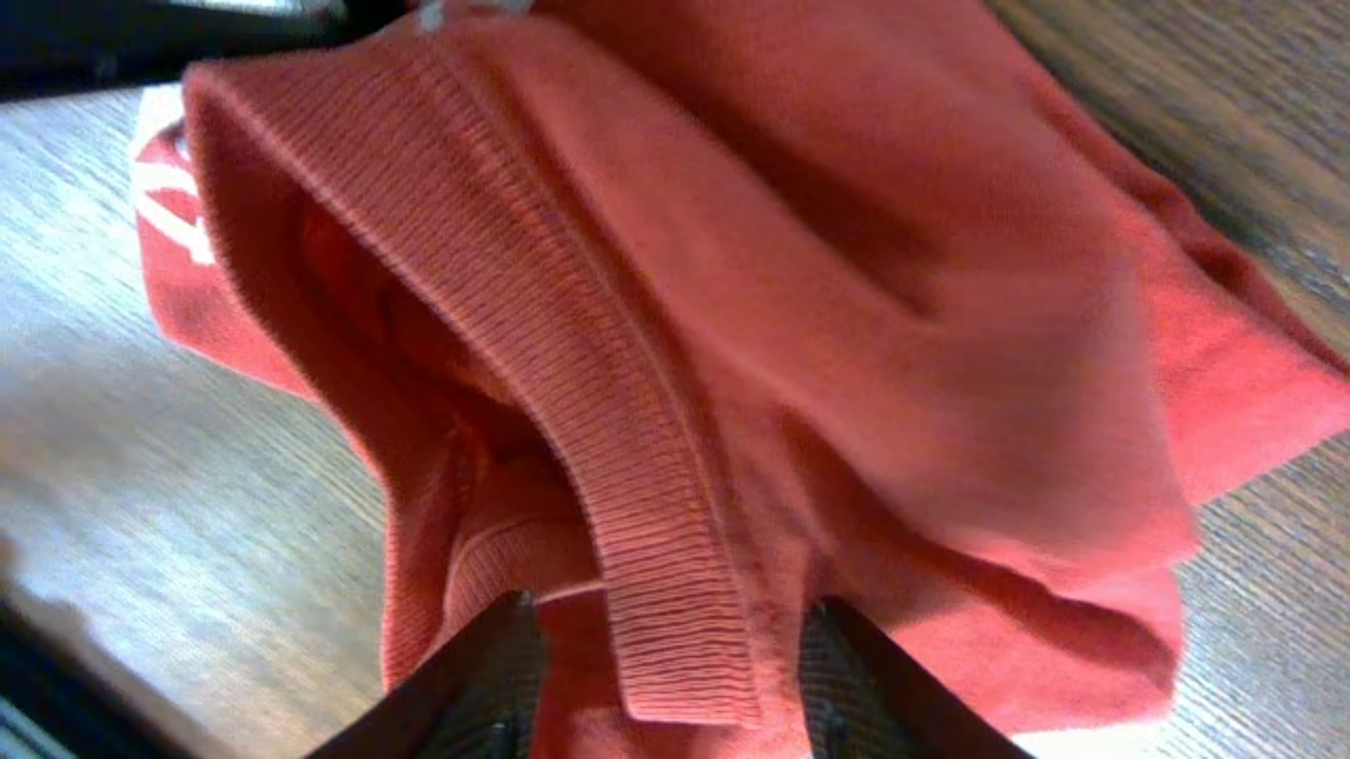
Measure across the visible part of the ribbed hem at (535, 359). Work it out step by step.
Real size: about 9.5 cm
Opposite edges: (324, 55), (752, 672)
Size in the image = sqrt((752 - 324)^2 + (672 - 55)^2) = 751 px
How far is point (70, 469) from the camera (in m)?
0.238
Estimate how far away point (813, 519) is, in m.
0.097
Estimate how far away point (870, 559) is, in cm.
10.0
